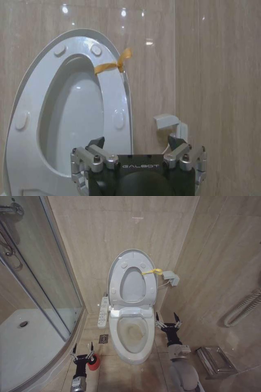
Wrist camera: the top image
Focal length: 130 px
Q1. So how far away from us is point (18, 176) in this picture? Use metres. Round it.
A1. It's about 0.35 m away.

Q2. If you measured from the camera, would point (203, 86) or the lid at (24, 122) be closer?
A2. The lid at (24, 122), I think.

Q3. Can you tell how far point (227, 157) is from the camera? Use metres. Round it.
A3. Point (227, 157) sits about 0.43 m away.

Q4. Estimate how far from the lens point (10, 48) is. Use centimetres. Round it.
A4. Maybe 73 cm.

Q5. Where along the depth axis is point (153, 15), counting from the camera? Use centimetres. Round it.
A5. That's 80 cm.

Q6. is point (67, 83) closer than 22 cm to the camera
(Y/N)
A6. N

